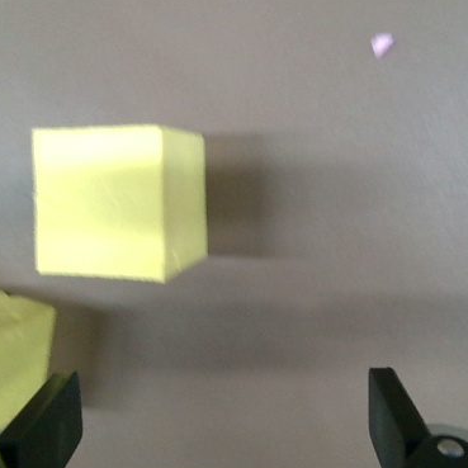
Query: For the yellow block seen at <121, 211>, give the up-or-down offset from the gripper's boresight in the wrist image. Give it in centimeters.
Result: Up 4.8 centimetres
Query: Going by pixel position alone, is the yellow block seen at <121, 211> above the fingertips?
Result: Yes
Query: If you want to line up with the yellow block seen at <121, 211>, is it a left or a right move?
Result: Left
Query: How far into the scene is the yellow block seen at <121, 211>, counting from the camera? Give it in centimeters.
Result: Approximately 21.3 centimetres
